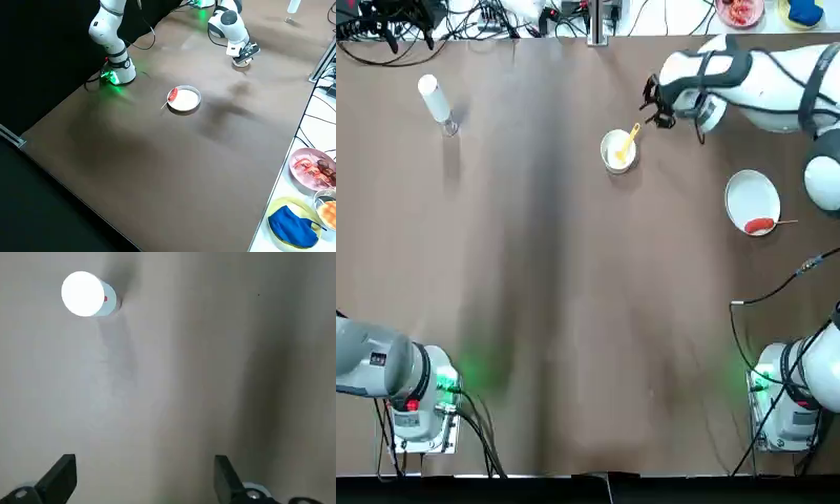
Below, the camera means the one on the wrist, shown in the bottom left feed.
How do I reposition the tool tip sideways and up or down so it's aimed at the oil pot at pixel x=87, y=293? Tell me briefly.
Translate 9.4 cm left and 15.0 cm up.
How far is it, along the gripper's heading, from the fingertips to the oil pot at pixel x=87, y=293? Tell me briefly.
Approx. 18.6 cm.
